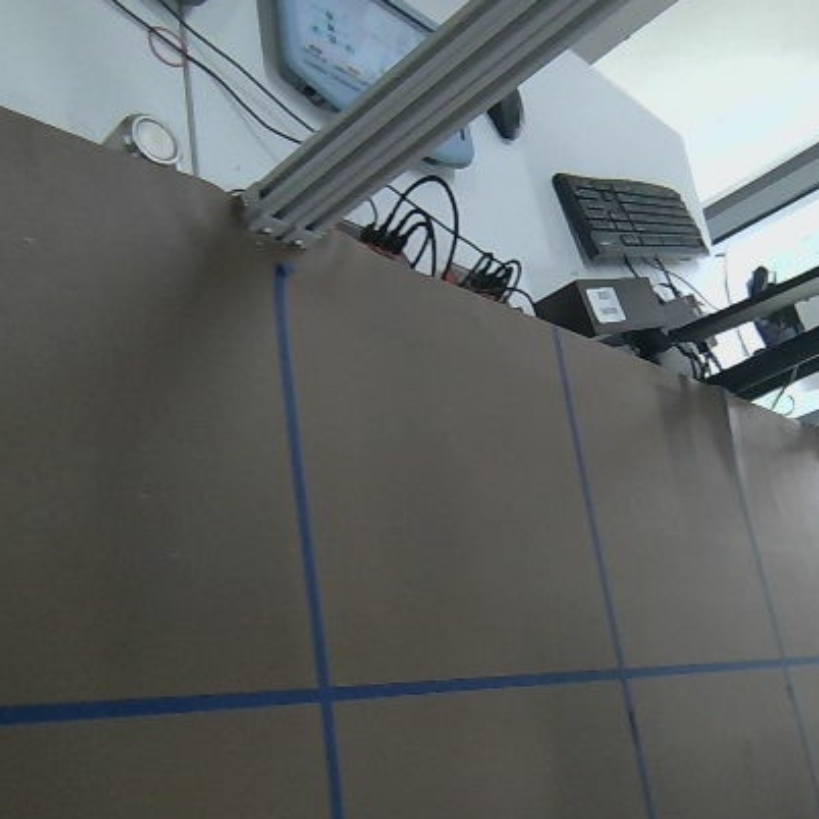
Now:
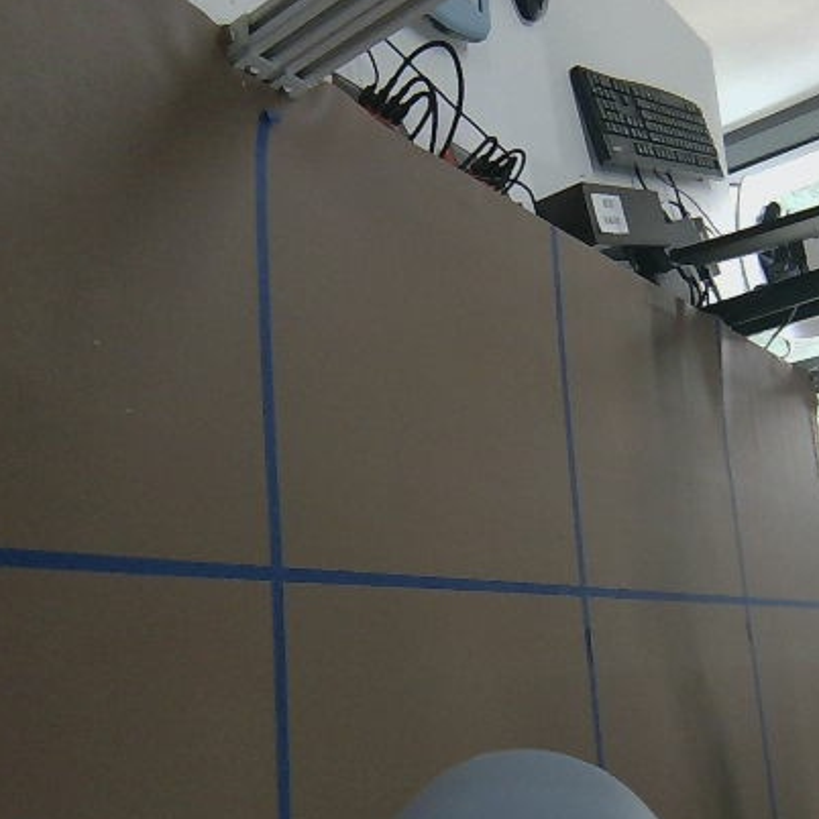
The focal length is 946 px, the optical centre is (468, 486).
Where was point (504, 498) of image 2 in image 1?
[536, 592]
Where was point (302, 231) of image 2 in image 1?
[322, 368]
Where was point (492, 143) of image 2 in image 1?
[488, 258]
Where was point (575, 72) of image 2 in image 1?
[557, 179]
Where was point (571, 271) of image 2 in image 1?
[576, 364]
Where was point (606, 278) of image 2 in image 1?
[609, 365]
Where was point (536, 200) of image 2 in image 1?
[535, 303]
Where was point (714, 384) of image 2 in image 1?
[726, 451]
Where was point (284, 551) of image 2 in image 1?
[330, 671]
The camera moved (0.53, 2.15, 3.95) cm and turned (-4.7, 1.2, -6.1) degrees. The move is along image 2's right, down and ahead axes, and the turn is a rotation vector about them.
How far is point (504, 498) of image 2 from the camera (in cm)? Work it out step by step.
Same point in image 1: (536, 592)
Lens distortion: small
Corrected for the turn = (536, 592) rotated by (4.7, -1.2, 6.1) degrees = (508, 520)
Shift in y = 520 − 498 = 22 px
Pixels from centre = 520 − 486 = 34 px
Depth = (focal length × move down − pixels from centre × move ahead) / shift = (946 × 2.15 − 34 × 3.95) / 22 = (2033.9 − 134.3) / 22 = 1899.6 / 22 = 86.3 cm
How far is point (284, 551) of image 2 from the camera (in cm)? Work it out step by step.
Same point in image 1: (330, 671)
Lens distortion: small
Corrected for the turn = (330, 671) rotated by (4.7, -1.2, 6.1) degrees = (297, 576)
Shift in y = 576 − 551 = 25 px
Pixels from centre = 576 − 486 = 90 px
Depth = (focal length × move down − pixels from centre × move ahead) / shift = (946 × 2.15 − 90 × 3.95) / 25 = (2033.9 − 355.5) / 25 = 1678.4 / 25 = 67.1 cm
